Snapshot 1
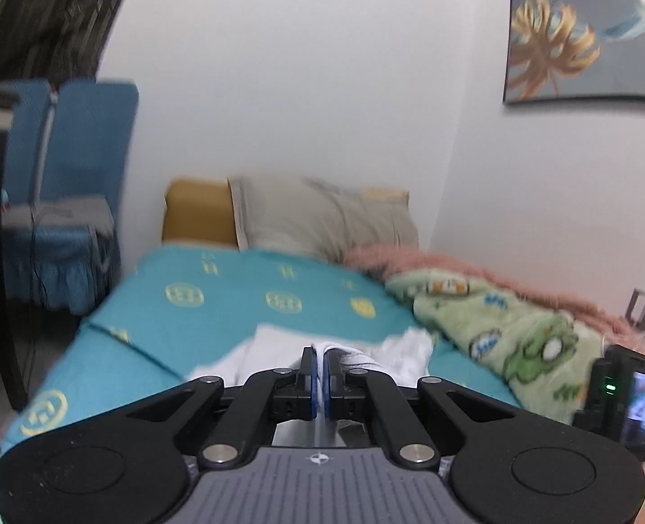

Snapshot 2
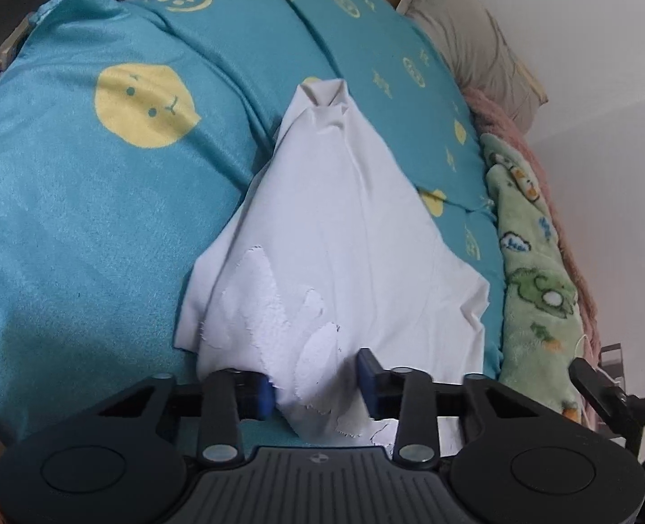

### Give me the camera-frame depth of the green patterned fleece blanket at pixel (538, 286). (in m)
Estimated at 0.585 m.

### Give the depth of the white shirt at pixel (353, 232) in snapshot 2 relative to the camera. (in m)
The camera is 0.180 m from the white shirt at pixel (353, 232) in snapshot 2.

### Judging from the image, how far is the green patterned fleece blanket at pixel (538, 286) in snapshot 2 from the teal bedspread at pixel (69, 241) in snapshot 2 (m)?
~0.725 m

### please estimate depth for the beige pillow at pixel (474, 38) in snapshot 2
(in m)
The camera is 0.791 m from the beige pillow at pixel (474, 38) in snapshot 2.

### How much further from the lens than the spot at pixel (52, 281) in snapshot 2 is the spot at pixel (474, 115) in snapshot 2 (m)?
Around 0.790 m deeper.

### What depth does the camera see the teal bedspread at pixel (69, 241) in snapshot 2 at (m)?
About 0.121 m.

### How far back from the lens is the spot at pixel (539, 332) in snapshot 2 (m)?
Estimated at 0.484 m.

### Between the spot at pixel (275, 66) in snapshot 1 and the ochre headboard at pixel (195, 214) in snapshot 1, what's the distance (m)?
I get 0.626 m.

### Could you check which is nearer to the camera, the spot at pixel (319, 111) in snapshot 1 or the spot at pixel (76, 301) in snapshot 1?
The spot at pixel (76, 301) in snapshot 1, by the look of it.

